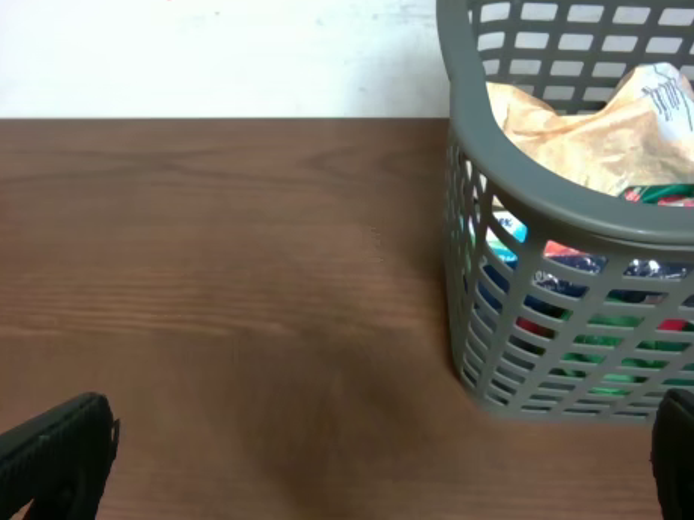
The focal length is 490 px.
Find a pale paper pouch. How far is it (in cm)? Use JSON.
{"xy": [654, 142], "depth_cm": 37.7}
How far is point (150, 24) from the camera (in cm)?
59.2
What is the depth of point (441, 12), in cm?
28.4
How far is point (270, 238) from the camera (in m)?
0.535
